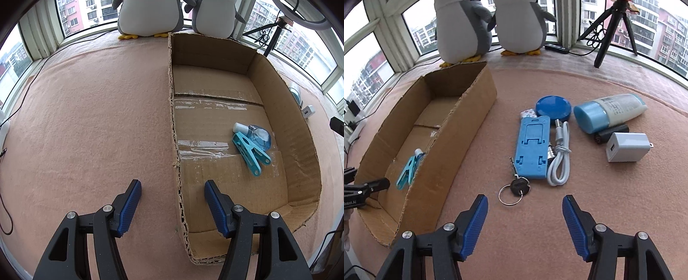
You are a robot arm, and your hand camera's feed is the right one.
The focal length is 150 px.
(1) In three-dimensional space, how far apart are the small black cylinder at column 604, row 136 and point column 458, row 191?
1. 186 mm 2. 339 mm 3. 615 mm
Solution: 1.
(2) Say the depth of the small black cylinder at column 604, row 136.
1. 97 mm 2. 160 mm 3. 36 mm 4. 59 mm
Solution: 2.
(3) What's the distance to the white charger at column 627, row 147 from the camera position?
1. 89 mm 2. 62 mm 3. 127 mm
Solution: 3.
(4) Measured from the camera, is the flat blue phone stand at column 533, row 147 farther than the round blue lid at column 554, row 107?
1. No 2. Yes
Solution: 1.
(5) Range to the blue-capped tube at column 610, row 113?
1. 335 mm 2. 163 mm
Solution: 2.
(6) Checking: how far is point column 555, row 180 from my camera right now?
1. 144 mm 2. 289 mm 3. 579 mm
Solution: 1.
